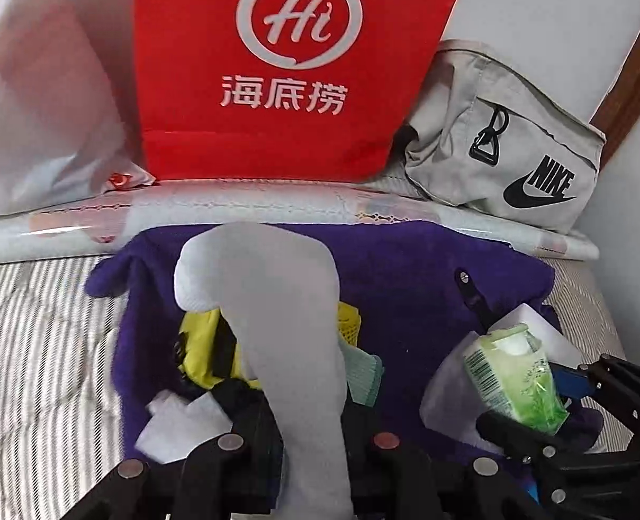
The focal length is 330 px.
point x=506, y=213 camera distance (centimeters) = 32.3
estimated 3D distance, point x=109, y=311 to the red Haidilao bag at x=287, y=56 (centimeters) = 21.5
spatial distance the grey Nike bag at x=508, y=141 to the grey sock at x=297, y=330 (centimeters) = 31.3
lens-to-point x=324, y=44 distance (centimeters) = 19.7
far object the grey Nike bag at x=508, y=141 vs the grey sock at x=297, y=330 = grey Nike bag
